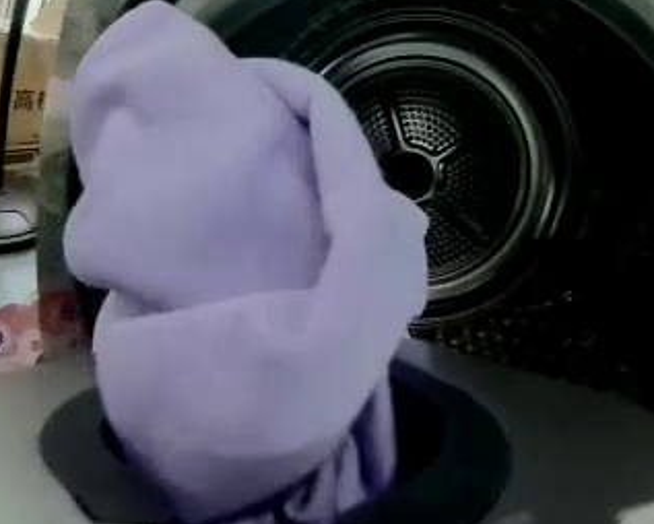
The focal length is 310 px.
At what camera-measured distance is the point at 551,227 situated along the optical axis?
53.4 cm

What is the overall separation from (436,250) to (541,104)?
0.333 metres

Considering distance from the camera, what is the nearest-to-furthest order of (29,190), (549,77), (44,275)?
(44,275)
(549,77)
(29,190)

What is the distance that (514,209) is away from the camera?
0.562 m

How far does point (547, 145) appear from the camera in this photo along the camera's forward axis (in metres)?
0.492

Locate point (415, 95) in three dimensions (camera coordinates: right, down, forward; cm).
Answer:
(17.3, -29.3, 51.7)

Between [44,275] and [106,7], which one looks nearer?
[106,7]

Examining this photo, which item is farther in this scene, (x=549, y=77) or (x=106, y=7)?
(x=549, y=77)

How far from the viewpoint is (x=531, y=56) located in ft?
1.385

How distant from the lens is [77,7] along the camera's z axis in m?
0.124

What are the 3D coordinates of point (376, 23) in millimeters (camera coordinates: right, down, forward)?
(105, -412, 454)

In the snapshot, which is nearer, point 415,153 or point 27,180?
point 415,153

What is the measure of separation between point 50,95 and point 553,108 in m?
0.702

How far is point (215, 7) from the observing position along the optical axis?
0.111 metres

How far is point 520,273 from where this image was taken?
0.579m

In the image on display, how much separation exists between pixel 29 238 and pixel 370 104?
2.723ft

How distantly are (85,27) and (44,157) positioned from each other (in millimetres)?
122

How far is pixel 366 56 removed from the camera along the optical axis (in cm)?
49.2

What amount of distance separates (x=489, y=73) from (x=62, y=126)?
2.043ft

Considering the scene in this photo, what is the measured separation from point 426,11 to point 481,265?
48.1 cm

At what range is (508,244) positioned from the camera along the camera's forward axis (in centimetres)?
58.3

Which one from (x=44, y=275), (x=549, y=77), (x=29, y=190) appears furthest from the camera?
(x=29, y=190)

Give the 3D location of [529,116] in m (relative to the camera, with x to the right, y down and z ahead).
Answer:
(0.371, -0.233, 0.483)
